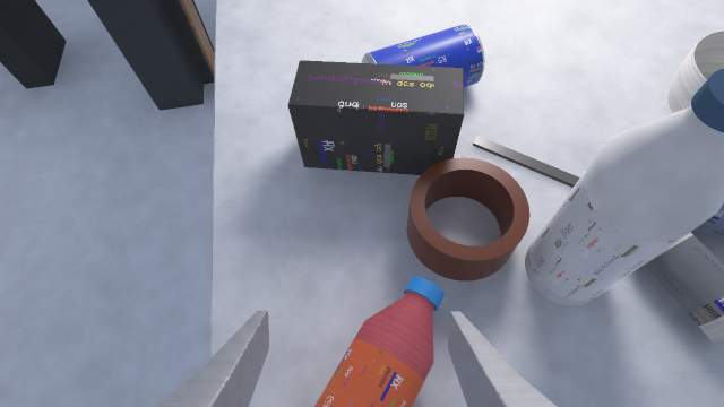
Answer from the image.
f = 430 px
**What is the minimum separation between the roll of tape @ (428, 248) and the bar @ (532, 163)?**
49 millimeters.

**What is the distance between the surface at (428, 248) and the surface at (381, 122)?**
117 millimeters.

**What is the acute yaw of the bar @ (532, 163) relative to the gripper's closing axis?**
31 degrees.

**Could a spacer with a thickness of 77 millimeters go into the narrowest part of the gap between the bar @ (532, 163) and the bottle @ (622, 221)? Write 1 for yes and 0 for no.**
0

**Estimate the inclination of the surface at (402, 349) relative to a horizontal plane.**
13 degrees.

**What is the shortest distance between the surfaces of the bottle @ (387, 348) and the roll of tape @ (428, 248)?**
26 millimeters.

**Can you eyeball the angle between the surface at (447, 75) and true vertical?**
90 degrees.

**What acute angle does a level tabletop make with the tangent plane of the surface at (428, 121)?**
90 degrees.

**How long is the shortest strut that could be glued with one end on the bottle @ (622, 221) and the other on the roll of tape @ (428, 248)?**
12 millimeters.

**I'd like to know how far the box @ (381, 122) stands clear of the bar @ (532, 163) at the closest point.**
25 millimeters.

